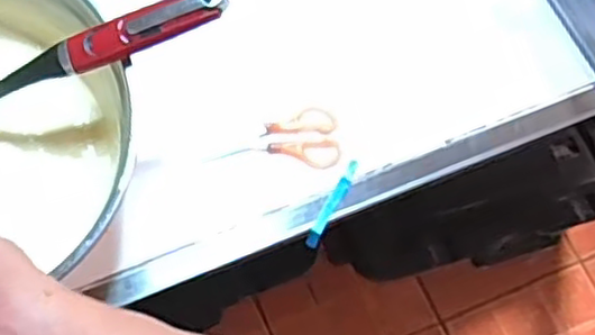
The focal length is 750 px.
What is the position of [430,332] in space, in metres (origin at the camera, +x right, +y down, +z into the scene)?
(0.223, 0.289, 1.471)

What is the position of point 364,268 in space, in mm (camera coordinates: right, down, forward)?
(76, 123, 999)

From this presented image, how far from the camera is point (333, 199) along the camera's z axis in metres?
0.659

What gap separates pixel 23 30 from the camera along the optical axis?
58.2 cm

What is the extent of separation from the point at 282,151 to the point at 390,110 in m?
0.124

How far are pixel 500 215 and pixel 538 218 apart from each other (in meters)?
0.046

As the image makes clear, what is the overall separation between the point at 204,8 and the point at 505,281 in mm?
1191

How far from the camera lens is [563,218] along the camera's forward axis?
1.064 m

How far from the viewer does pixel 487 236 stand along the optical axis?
1048 millimetres

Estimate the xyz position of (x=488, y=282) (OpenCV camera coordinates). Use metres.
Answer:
(0.339, 0.207, 1.538)

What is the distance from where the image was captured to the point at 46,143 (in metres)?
0.564

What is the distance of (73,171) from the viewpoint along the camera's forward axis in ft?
1.798

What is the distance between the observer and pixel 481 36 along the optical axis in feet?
2.520

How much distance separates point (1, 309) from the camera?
36.2 cm

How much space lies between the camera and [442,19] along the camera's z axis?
78.5 centimetres

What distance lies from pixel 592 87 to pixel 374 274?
14.49 inches

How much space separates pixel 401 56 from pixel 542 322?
0.939 meters
